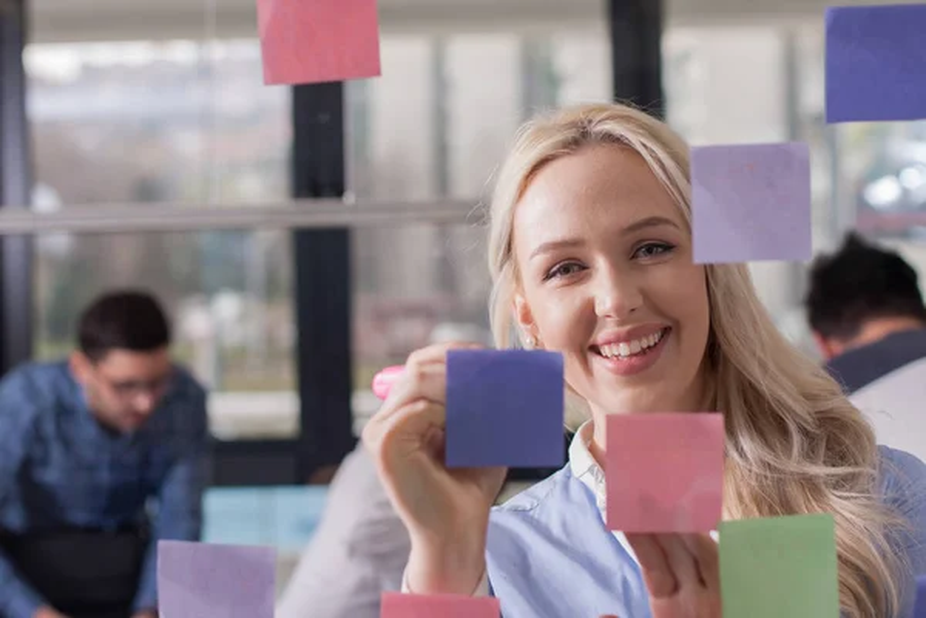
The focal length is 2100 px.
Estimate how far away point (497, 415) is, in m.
1.362
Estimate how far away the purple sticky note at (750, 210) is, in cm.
136.6
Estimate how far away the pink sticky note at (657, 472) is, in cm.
134.9
